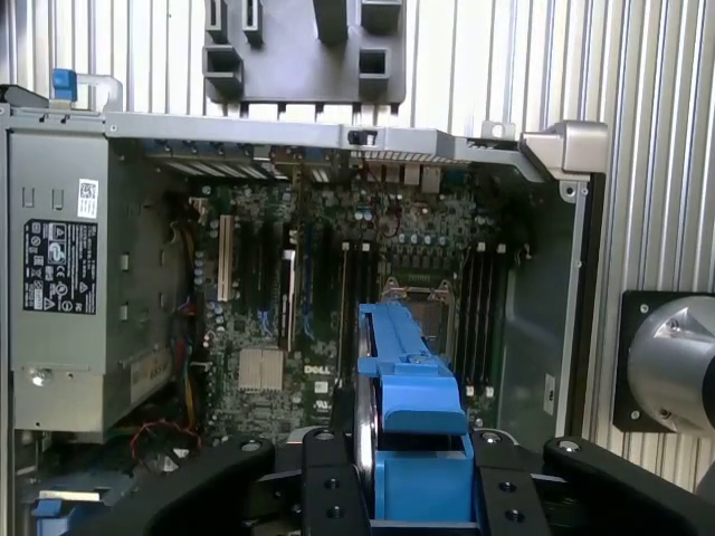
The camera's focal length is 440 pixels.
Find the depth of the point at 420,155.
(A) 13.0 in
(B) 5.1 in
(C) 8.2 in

A

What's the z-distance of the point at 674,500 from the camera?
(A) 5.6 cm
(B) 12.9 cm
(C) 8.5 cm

C

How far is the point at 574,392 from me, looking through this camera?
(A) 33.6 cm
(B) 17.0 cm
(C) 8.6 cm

A

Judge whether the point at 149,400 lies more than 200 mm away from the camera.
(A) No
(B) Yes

B

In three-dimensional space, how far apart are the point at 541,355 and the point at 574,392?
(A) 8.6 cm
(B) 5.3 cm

B

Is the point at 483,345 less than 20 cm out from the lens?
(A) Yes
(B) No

B

